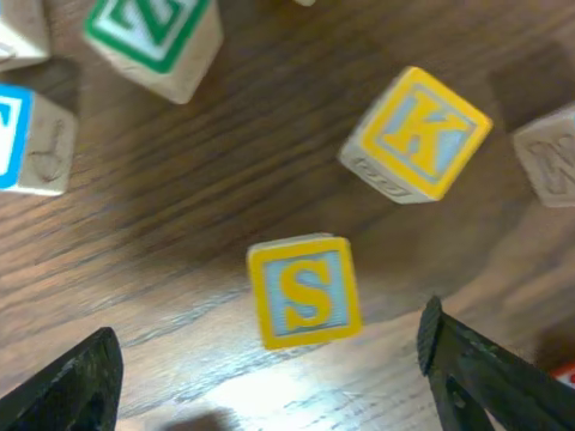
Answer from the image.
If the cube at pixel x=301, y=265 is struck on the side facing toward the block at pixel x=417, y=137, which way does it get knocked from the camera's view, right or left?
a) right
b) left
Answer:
b
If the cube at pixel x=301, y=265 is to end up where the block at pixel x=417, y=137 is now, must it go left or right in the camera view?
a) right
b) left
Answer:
a
